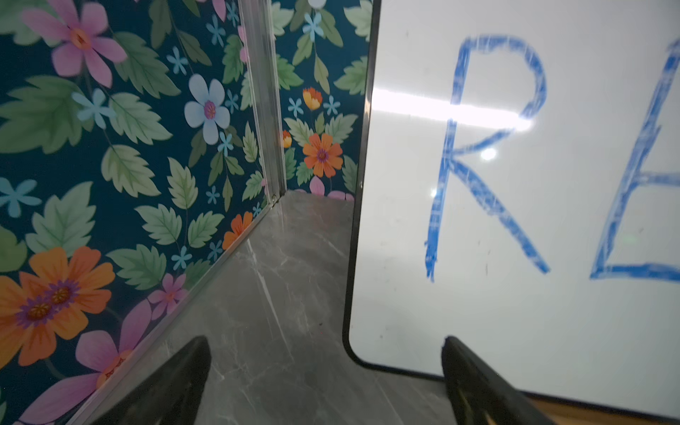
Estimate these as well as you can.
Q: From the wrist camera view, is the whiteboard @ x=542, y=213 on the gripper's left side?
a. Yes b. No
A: b
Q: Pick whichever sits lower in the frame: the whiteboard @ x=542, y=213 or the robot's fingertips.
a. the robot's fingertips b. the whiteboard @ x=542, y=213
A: a
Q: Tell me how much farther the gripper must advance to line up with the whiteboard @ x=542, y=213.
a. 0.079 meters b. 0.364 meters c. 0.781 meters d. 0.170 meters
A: a
